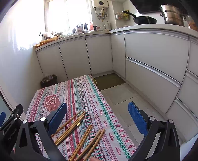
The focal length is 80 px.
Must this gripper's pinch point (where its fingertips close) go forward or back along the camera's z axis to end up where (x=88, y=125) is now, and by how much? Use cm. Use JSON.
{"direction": "forward", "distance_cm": 17.4}

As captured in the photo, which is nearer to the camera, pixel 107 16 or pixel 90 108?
pixel 90 108

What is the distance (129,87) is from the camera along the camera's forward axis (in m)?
1.00

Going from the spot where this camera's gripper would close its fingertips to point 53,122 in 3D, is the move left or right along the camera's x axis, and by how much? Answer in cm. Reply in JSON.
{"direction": "left", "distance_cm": 5.2}

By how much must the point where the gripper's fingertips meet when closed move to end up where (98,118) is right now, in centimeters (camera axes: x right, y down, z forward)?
(0.0, 13.6, 20.2)

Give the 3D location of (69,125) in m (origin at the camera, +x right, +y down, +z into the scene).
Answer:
(-0.137, 0.210, 0.305)

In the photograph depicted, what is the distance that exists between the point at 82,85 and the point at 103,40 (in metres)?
0.85

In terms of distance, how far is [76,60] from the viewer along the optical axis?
3.563ft

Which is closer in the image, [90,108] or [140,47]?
[90,108]

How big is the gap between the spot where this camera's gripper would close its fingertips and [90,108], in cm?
28.7

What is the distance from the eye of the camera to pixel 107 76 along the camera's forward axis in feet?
4.38

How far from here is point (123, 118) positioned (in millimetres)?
618

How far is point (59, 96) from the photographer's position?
0.51 m

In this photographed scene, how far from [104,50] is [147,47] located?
736 mm

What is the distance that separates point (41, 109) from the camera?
1.307 ft

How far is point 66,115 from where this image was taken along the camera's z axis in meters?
0.36

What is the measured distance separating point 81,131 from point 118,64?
1.04 metres

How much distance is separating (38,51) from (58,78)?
56.7 cm

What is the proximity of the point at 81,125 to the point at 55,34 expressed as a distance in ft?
5.65

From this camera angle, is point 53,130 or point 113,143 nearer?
point 53,130

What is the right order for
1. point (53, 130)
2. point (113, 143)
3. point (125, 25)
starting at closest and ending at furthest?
point (53, 130) < point (113, 143) < point (125, 25)

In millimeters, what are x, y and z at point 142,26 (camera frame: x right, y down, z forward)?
(371, -462, 433)

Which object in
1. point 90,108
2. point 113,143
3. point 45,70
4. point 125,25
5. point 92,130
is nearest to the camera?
point 113,143

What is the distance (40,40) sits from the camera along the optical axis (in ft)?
3.10

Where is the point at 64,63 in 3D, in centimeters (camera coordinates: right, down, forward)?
(-50.2, -27.4, 105.2)

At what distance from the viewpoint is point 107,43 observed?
110.1 cm

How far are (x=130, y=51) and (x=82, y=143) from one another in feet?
2.92
